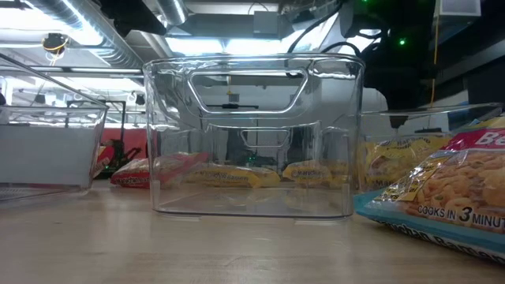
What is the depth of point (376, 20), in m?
0.371
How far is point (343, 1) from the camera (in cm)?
39.4
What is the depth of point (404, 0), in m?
0.368
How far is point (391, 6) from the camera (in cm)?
36.0
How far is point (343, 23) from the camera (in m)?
0.395
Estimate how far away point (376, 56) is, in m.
0.416
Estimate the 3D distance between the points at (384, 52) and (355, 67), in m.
0.046
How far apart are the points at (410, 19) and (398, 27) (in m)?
0.017
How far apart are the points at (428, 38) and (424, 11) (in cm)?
3.8
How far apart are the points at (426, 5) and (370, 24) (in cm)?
7.6
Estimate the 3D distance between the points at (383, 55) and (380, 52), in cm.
0.7
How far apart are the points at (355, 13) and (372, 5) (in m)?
0.025
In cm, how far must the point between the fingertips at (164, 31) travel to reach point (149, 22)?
2.7
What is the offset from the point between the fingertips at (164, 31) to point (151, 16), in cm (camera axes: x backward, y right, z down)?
1.6, -1.6, -1.7
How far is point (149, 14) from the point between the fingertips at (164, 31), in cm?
3.3
